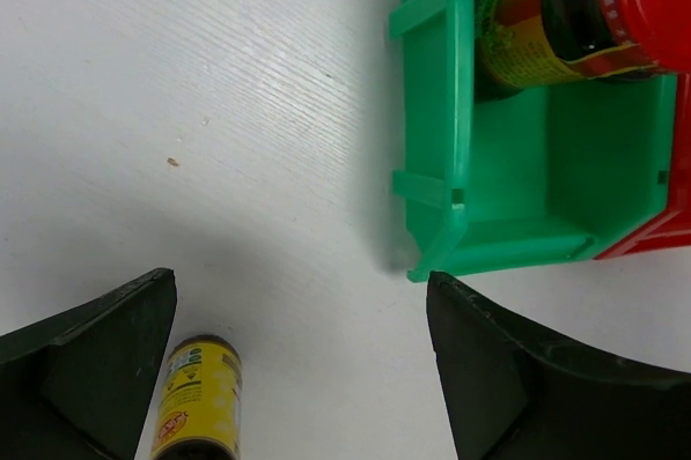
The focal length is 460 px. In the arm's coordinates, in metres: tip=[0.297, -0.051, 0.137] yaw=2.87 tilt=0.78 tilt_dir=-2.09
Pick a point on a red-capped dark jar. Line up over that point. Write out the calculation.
Red-capped dark jar: at (585, 13)
Spot straight below the gripper: (257, 230)
Offset right in the image ≈ 0.098 m
Offset up in the image ≈ 0.089 m
Image right, in the arm's axes = (cos(yaw), sin(yaw)) = (cos(2.87), sin(2.87)) = (-0.963, 0.268)
Image up, in the arm's axes = (-sin(yaw), cos(yaw)) = (-0.268, -0.963)
Move = offset right × image right + offset up × image up = 0.098 × (-0.963, 0.268) + 0.089 × (-0.268, -0.963) = (-0.118, -0.059) m
Goal = tip + move = (0.297, -0.051) + (-0.118, -0.059) = (0.179, -0.110) m
Length of the move = √((-0.118)² + (-0.059)²) = 0.132 m
Lined up before the move (within 0.02 m)? 0.132 ≥ 0.02, so no
